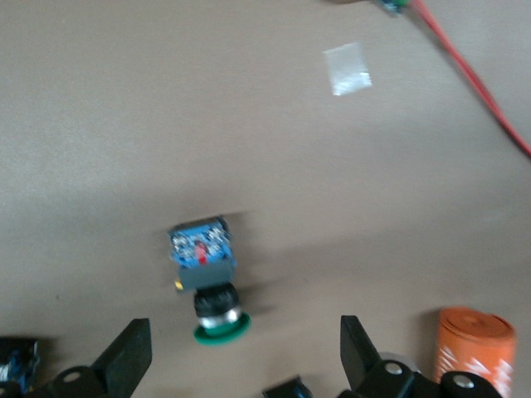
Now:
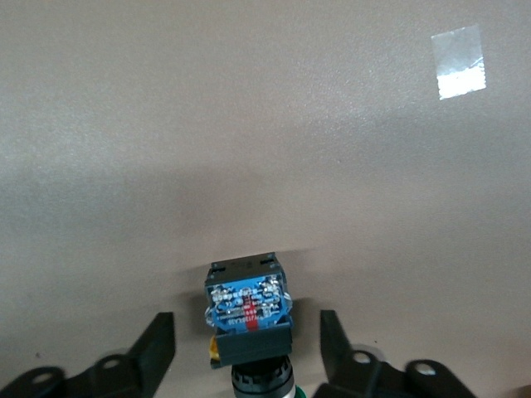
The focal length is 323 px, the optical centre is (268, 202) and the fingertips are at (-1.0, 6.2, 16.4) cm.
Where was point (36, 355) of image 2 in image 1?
[56, 297]
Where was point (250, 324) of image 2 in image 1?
[201, 260]
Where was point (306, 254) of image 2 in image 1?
[246, 214]
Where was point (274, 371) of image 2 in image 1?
[220, 294]
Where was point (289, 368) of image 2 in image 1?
[233, 293]
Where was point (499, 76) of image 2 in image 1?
[378, 77]
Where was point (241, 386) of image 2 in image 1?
[199, 306]
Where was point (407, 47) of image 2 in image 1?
[307, 60]
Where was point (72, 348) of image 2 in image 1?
[81, 290]
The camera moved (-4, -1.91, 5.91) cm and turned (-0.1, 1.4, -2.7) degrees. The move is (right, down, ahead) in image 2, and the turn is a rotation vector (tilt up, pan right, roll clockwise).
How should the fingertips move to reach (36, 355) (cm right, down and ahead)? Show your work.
Same point in image 1: (56, 297)
Lens distortion: small
Corrected for the turn = (56, 297) rotated by (0.1, -1.4, 2.7) degrees = (40, 288)
Parallax in y = 288 - 355 = -67 px
Pixels from centre = 288 - 202 = 86 px
Depth = (focal length * move down - pixels from centre * move ahead) / parallax = (323 * (-1.91) - 86 * 5.91) / (-67) = (-616.93 - 508.26) / (-67) = -1125.19 / (-67) = 16.8 cm
Right of the camera = (x - centre x) * depth / focal length = (36 - 268) * 16.8 / 323 = -12.1 cm
Down from the camera = (y - centre y) * depth / focal length = (355 - 202) * 16.8 / 323 = 8.0 cm
From the fingertips = (right, down, depth) - fingertips = (-12.1, 8.0, 16.8) - (-1.0, 6.2, 16.4) = (-11.1, 1.8, 0.4) cm
Would the fingertips close on that exact spot? no
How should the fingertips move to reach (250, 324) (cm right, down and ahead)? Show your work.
Same point in image 1: (201, 260)
Lens distortion: small
Corrected for the turn = (201, 260) rotated by (0.1, -1.4, 2.7) degrees = (190, 256)
Parallax in y = 256 - 324 = -68 px
Pixels from centre = 256 - 202 = 54 px
Depth = (focal length * move down - pixels from centre * move ahead) / parallax = (323 * (-1.91) - 54 * 5.91) / (-68) = (-616.93 - 319.14) / (-68) = -936.07 / (-68) = 13.8 cm
Right of the camera = (x - centre x) * depth / focal length = (250 - 268) * 13.8 / 323 = -0.8 cm
Down from the camera = (y - centre y) * depth / focal length = (324 - 202) * 13.8 / 323 = 5.2 cm
From the fingertips = (right, down, depth) - fingertips = (-0.8, 5.2, 13.8) - (-1.0, 6.2, 16.4) = (0.2, -1.0, -2.6) cm
Would the fingertips close on that exact spot? maybe
